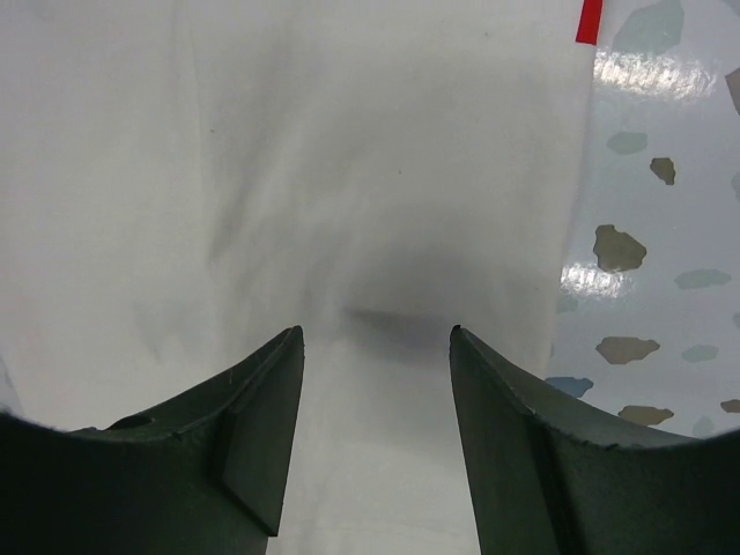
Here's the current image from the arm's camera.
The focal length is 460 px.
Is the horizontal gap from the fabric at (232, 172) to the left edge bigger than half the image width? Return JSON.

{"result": "no"}

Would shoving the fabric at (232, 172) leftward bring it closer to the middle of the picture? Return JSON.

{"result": "no"}

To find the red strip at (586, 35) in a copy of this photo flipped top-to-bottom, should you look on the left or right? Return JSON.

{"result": "right"}

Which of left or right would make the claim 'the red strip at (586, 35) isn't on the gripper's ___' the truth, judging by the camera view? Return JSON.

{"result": "left"}

